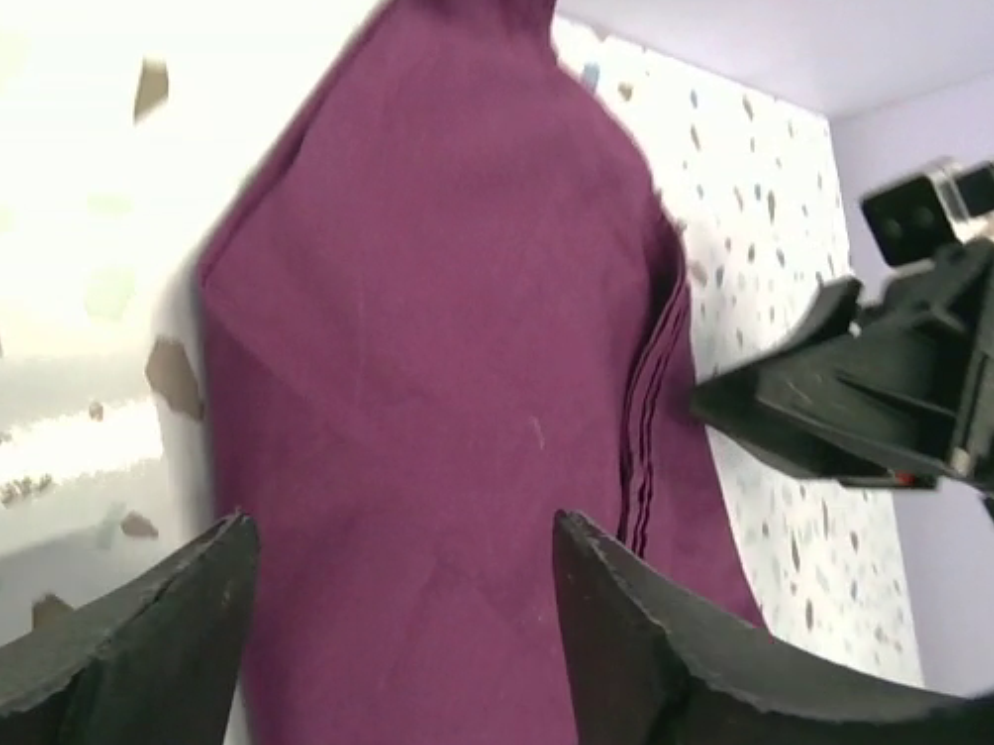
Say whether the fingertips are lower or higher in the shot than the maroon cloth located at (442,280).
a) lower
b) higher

a

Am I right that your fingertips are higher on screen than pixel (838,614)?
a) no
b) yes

b

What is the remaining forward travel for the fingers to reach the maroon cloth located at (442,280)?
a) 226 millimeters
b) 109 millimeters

b

